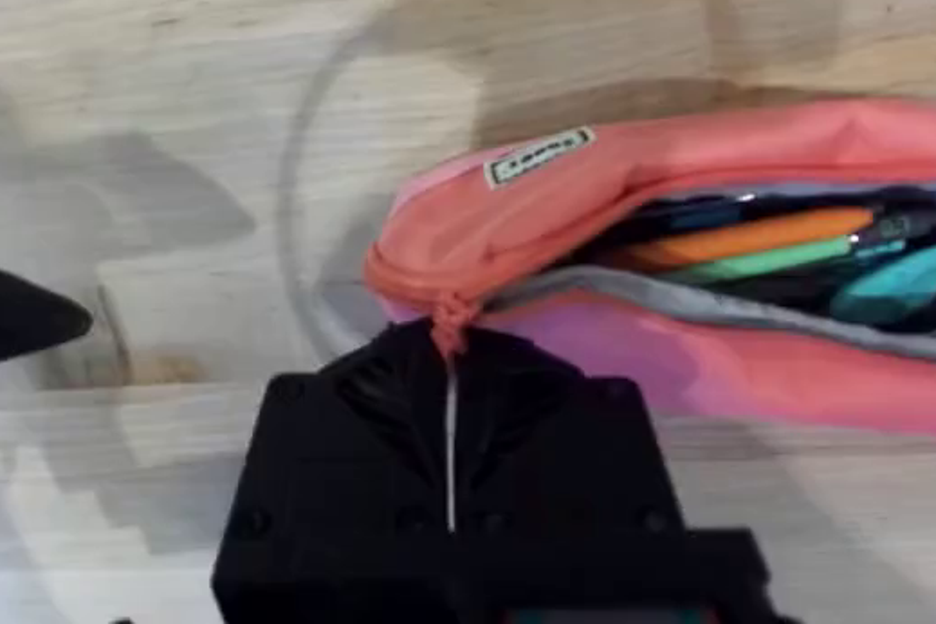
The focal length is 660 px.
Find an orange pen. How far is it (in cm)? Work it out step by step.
Position in the image: (747, 237)
Opposite edges: (634, 260), (872, 213)
Size in the image = sqrt((872 - 634)^2 + (260 - 213)^2) = 243 px
Actual size ≈ 7.5 cm
Depth = focal length * actual size / size in the image = 660 * 7.5 / 243 = 20.4 cm
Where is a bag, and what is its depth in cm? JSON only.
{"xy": [585, 192], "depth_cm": 17.4}
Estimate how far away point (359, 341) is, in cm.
27.4
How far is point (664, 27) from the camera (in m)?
0.24
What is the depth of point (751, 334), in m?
0.20
